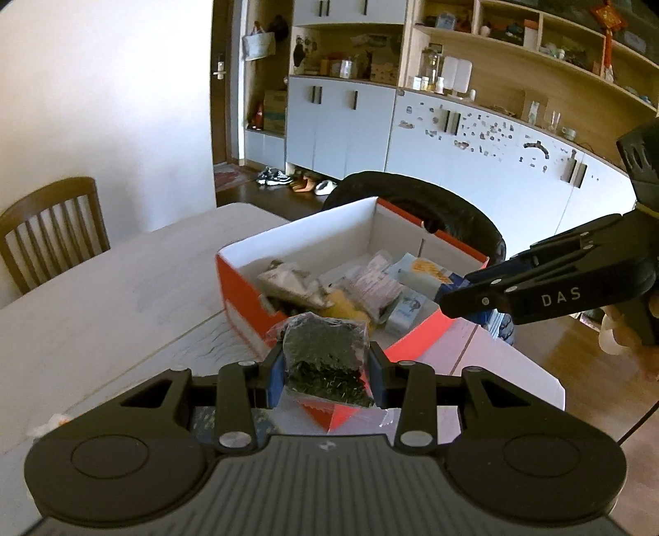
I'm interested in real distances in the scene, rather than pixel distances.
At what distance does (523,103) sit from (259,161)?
241.4 cm

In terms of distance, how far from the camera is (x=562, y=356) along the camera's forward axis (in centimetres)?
131.3

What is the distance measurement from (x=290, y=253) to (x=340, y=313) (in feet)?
0.372

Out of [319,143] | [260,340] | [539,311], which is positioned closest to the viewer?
[539,311]

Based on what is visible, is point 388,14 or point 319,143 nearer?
point 388,14

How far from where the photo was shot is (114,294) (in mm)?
408

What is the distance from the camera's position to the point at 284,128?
97.73 inches

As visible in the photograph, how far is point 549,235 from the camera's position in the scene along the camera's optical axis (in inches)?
58.49

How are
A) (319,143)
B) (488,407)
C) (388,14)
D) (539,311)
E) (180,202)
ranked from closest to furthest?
(488,407) < (539,311) < (180,202) < (388,14) < (319,143)

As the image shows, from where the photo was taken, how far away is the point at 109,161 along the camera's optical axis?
0.885 metres

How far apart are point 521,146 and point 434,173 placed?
24.00 inches

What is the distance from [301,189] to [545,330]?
7.001 feet

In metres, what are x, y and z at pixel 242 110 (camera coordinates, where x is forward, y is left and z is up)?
(2.665, 0.830, 1.633)

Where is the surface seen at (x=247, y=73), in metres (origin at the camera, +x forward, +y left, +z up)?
(2.460, 0.761, 1.955)

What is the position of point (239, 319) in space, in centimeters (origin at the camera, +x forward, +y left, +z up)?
(35.7, 10.4, -5.2)

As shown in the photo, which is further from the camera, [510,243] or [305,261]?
[510,243]

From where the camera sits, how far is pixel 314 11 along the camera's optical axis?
170.8cm

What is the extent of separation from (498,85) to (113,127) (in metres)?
2.111

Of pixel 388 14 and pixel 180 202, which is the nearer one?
pixel 180 202

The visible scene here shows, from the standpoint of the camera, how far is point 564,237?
177 millimetres

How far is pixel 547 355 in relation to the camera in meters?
1.330

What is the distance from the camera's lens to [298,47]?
6.719ft

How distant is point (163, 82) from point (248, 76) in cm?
199.7
